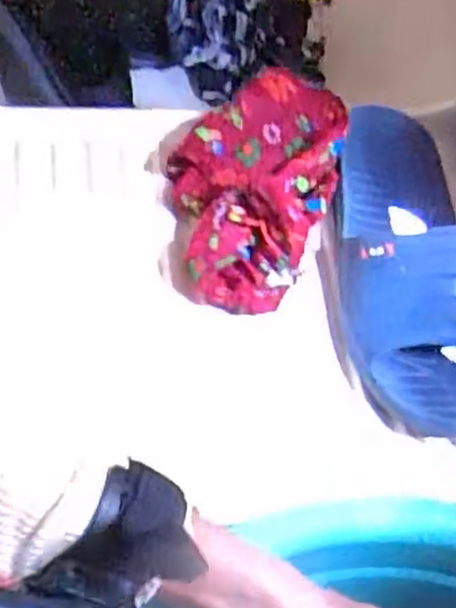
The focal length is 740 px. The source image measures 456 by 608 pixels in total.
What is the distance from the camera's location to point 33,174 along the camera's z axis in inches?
20.96

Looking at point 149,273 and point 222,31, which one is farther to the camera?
point 222,31

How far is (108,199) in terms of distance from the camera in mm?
543

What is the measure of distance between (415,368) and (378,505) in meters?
0.097

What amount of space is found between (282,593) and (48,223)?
33.4 cm

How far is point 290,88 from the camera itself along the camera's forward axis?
53.7 centimetres

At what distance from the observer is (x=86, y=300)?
0.569 meters

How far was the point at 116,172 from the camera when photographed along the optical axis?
533mm

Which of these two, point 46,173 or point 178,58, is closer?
point 46,173

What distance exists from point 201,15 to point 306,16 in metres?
0.102

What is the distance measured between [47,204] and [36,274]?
51mm

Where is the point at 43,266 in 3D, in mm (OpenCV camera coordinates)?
(-129, -24, 559)

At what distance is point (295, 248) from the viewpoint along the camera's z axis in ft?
1.525

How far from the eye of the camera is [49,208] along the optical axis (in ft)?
1.786

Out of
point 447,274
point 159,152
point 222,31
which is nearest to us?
point 447,274

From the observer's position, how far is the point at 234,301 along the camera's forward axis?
0.465 m

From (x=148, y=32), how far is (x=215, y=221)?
1.336 feet

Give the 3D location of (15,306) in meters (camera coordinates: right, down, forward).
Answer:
(-0.152, 0.004, 0.564)

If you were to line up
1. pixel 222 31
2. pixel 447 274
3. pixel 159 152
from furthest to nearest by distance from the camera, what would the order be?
pixel 222 31, pixel 159 152, pixel 447 274

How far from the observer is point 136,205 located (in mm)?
544

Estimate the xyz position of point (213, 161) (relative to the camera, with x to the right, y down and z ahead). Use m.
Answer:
(-0.008, -0.089, 0.498)

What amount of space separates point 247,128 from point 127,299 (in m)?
0.152
